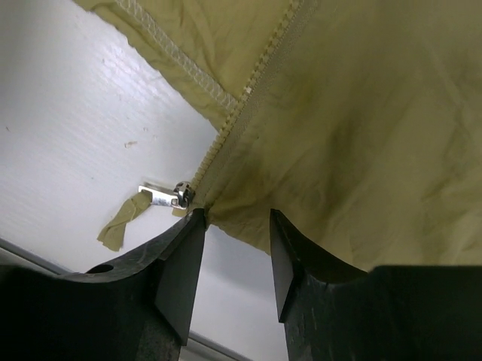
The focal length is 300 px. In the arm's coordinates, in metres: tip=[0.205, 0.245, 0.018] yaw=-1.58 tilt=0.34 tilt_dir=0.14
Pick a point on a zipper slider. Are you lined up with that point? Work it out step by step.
Zipper slider: pixel (180, 194)
Where the gripper would land: (236, 215)
Gap right in the image ≈ -0.028 m
Gap up in the image ≈ 0.010 m
Image right, in the arm's axes = (cos(yaw), sin(yaw)) = (cos(-1.58), sin(-1.58)) = (-0.009, -1.000)
Image up, in the arm's axes = (-sin(yaw), cos(yaw)) = (1.000, -0.009)
Move = gap right × image right + gap up × image up = -0.028 × (-0.009, -1.000) + 0.010 × (1.000, -0.009) = (0.010, 0.028) m
Goal = tip + move = (0.205, 0.245) + (0.010, 0.028) = (0.215, 0.273) m
Distance to move = √(0.010² + 0.028²) = 0.030 m
Lined up (within 0.02 m)? 0.030 ≥ 0.02, so no
